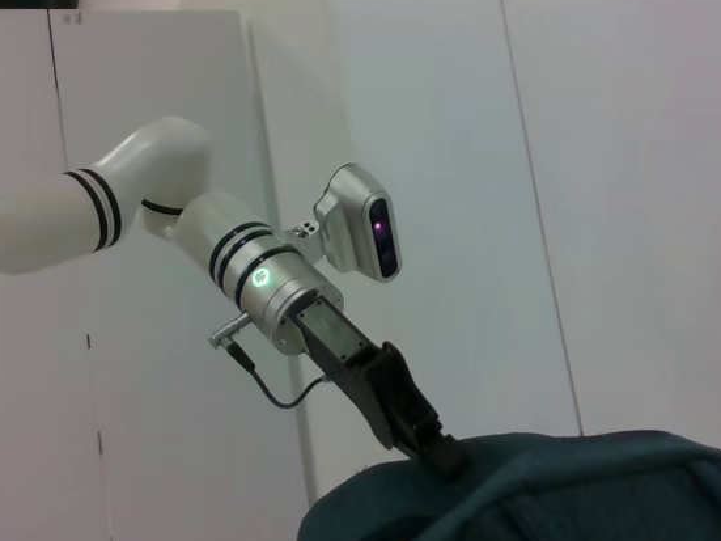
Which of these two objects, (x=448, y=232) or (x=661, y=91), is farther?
(x=448, y=232)

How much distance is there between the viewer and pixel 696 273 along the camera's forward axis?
64.3cm

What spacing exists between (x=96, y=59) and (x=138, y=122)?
0.143 metres

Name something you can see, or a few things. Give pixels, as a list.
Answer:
- bag (548,523)

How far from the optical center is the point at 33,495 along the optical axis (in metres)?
1.362

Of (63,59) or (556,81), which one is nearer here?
(556,81)

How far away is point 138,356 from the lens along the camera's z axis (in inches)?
56.93

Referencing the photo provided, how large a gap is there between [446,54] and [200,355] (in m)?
0.793

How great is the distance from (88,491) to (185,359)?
0.917ft

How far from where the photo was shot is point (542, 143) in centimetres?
78.7

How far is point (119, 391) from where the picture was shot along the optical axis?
4.687 ft

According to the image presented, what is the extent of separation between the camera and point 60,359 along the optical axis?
141.4cm

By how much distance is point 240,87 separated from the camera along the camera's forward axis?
5.183ft

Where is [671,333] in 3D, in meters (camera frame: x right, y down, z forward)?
(0.261, 0.053, 0.669)

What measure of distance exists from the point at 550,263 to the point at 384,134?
0.358 m

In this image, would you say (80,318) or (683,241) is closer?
(683,241)

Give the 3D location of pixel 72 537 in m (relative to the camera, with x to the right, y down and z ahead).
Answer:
(-0.495, 0.460, 1.365)

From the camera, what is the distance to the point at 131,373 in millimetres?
1438
